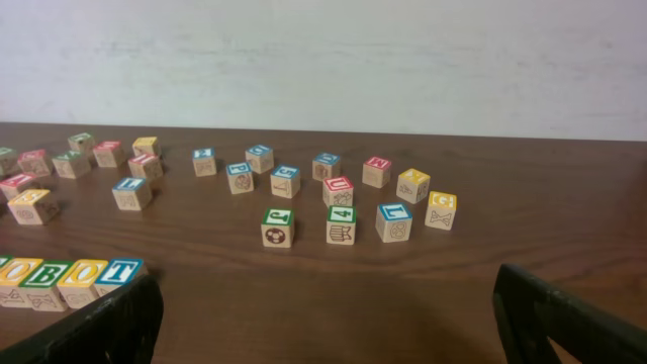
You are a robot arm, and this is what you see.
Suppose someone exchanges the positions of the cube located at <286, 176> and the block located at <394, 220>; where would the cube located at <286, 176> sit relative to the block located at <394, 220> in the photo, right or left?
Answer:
right
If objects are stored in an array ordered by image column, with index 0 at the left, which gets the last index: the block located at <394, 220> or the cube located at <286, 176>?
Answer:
the block
